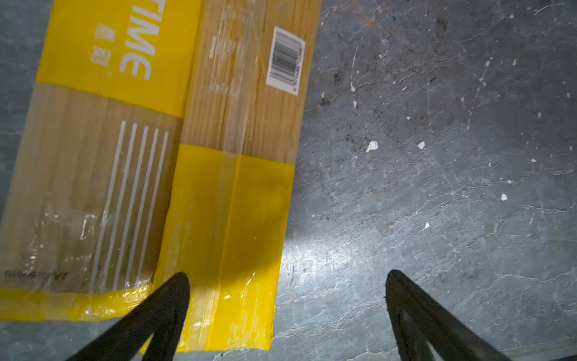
distance camera the barcode bag near (236, 218)
I need it in cm. No need to be exact. Leave out the unit. Answer: 13
Operator check: the barcode bag near (236, 218) left or right of TCP? Answer: left
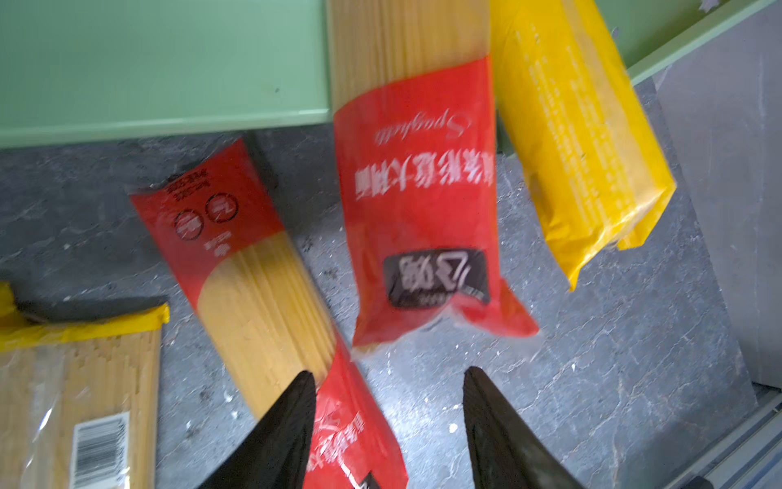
distance camera the red-ended spaghetti bag near (417, 190)
I need it in cm. No need to be exact. Leave out the unit. Answer: 10
